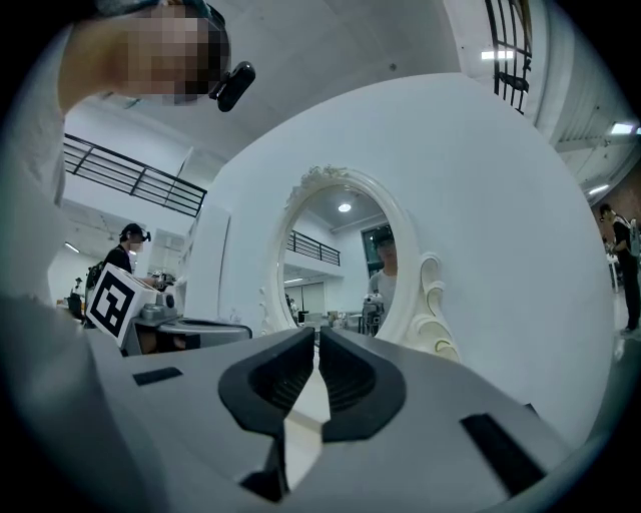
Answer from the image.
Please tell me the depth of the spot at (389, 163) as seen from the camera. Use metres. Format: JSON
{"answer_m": 0.408}

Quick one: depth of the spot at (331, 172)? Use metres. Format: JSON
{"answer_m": 0.494}

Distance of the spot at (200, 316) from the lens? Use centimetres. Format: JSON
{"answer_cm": 84.6}

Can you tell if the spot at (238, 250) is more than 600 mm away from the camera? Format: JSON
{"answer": true}

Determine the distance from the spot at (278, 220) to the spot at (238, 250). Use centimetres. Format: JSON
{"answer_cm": 46.3}

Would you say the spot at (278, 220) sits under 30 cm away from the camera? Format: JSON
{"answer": false}

